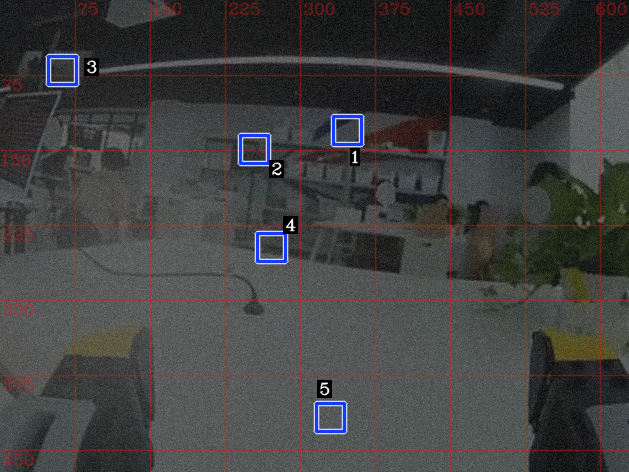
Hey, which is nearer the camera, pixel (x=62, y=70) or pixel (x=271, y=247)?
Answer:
pixel (x=62, y=70)
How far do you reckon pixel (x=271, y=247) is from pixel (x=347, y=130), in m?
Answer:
2.08m
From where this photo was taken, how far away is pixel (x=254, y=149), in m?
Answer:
3.95m
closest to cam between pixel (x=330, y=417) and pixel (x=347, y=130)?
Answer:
pixel (x=330, y=417)
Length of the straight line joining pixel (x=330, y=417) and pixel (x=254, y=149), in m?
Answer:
3.89m
